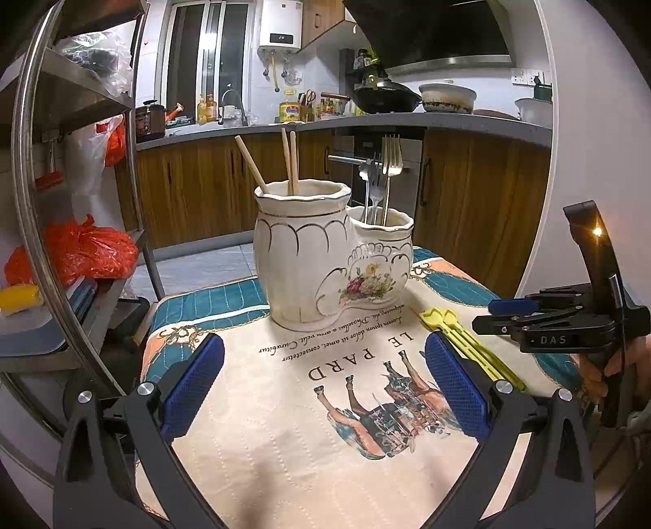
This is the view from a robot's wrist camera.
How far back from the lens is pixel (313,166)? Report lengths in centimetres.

approx. 137.1 cm

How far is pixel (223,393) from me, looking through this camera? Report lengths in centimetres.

approx. 17.0 cm

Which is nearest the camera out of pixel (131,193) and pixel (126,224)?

pixel (131,193)

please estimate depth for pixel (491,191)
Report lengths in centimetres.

approx. 49.0 cm

